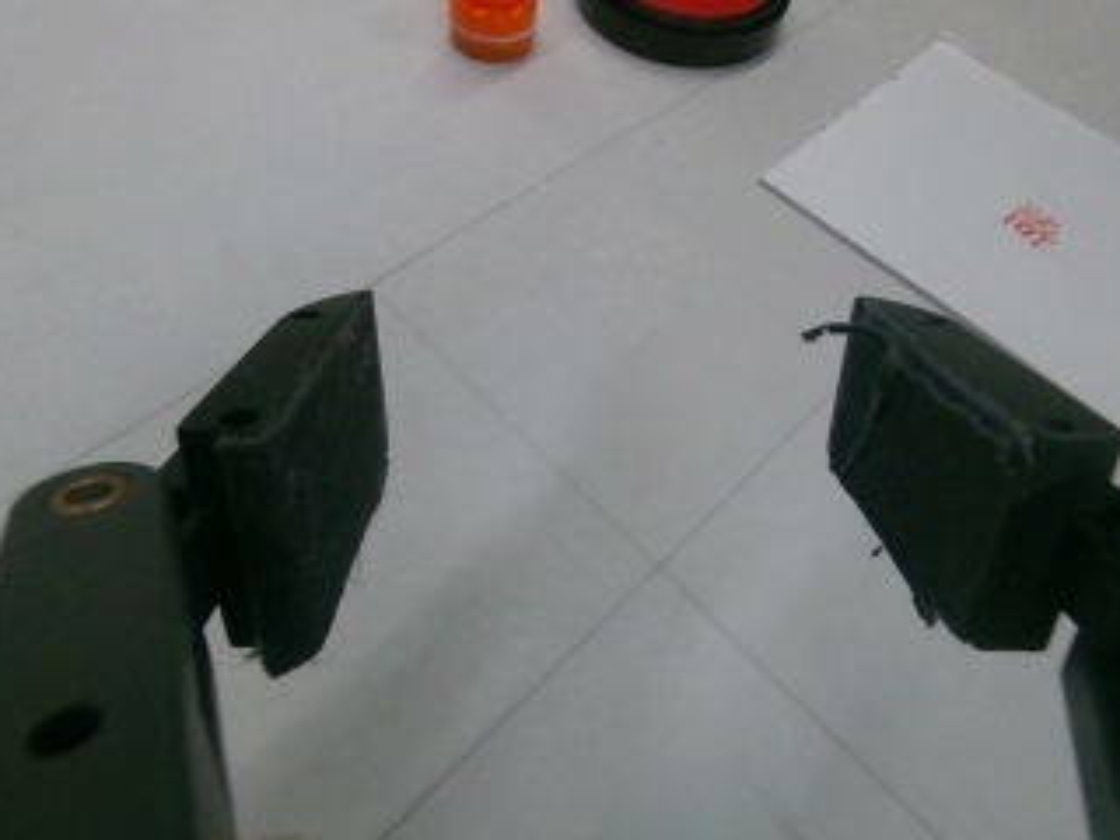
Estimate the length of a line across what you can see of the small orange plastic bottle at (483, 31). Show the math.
Real size ≈ 2.3 cm
Endpoints: (453, 31), (533, 31)
Size in the image = 533 − 453 = 80 px
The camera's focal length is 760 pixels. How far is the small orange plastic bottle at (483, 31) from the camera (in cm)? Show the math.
Distance from the camera = focal length × real size ÷ size in the image = 760 × 2.3 ÷ 80 = 21.8 cm
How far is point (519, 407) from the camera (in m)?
0.159
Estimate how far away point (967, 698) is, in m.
0.136
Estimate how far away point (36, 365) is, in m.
0.150
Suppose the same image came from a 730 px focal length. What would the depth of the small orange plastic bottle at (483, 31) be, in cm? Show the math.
Distance from the camera = focal length × real size ÷ size in the image = 730 × 2.3 ÷ 80 = 21.0 cm
